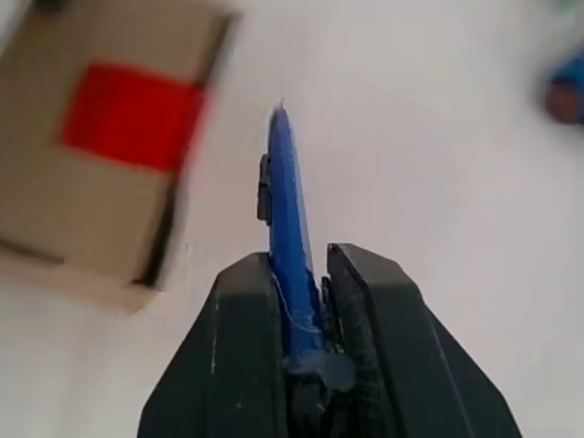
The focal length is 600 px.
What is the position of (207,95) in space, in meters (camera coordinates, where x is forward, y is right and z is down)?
(0.267, -0.038, -0.055)

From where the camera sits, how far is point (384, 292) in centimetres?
7.7

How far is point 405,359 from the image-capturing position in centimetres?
6.7

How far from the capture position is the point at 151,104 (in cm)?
26.0

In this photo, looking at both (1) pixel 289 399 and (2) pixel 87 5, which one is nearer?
(1) pixel 289 399

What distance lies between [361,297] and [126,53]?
8.78 inches

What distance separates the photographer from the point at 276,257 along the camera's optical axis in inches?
3.54

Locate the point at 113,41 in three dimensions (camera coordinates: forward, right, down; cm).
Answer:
(26.8, -8.1, -8.0)

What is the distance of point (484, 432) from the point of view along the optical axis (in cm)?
6.1

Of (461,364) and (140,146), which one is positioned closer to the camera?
(461,364)

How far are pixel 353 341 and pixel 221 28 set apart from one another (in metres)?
0.23

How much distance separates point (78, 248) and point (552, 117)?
28.0 centimetres

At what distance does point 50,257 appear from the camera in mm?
231

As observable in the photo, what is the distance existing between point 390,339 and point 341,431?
1.2cm

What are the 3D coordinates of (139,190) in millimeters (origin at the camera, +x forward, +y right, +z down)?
(246, -63, -12)

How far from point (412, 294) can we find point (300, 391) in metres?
0.02

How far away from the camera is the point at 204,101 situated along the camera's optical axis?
0.873ft

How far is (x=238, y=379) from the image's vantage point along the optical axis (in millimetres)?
63

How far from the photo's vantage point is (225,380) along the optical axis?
63 millimetres

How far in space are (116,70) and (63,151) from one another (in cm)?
4.5

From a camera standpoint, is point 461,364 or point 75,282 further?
point 75,282
